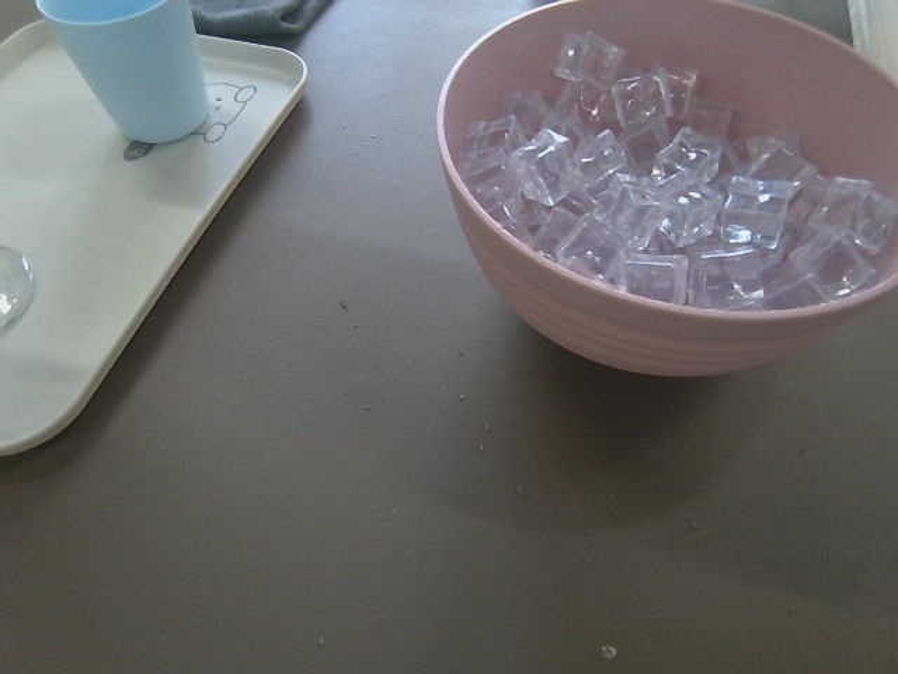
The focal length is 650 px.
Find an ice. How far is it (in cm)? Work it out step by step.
Position in the image: (587, 56)
Edge pixels: (561, 50), (617, 68)
Span in the image = √((617 - 561)² + (68 - 50)²) = 59 px
Real span ≈ 3.0 cm
Depth = focal length · real span / span in the image = 650 · 3.0 / 59 = 33.1 cm
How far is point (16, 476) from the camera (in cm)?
27.3
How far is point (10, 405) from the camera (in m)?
0.291
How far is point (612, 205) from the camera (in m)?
0.283
